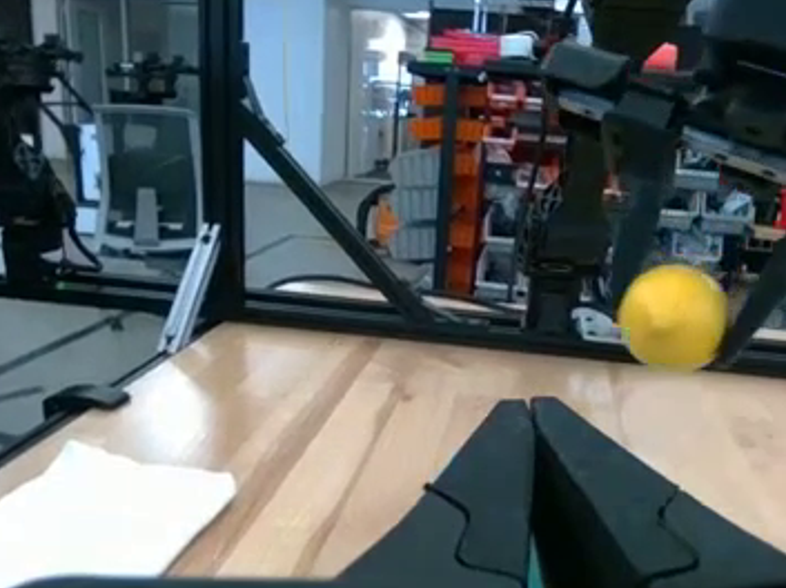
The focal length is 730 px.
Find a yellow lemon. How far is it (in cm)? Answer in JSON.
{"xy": [671, 319], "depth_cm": 27.4}
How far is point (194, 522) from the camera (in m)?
0.417
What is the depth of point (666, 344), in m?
0.278
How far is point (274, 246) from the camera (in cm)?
364.5
